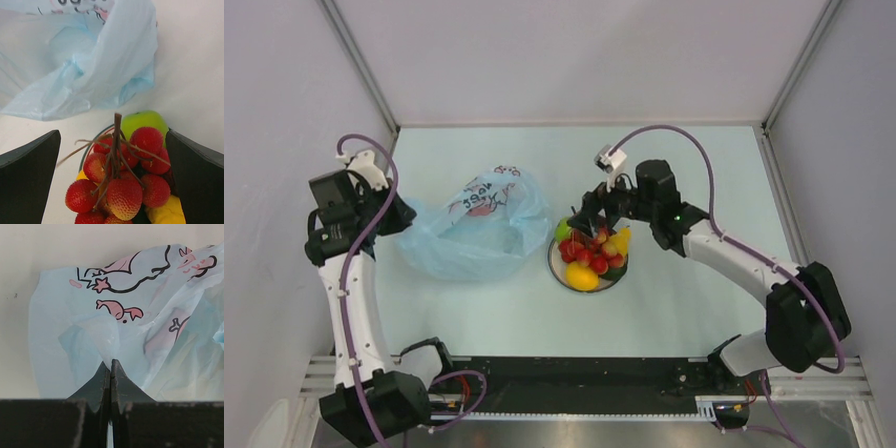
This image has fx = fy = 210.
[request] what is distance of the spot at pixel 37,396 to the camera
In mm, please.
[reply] ~344 mm
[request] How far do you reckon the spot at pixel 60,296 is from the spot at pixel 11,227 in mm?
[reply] ~159 mm
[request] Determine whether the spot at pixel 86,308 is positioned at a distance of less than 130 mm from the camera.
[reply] no
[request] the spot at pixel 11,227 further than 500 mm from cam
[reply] no
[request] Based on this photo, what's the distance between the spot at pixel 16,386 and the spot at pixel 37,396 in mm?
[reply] ~38 mm
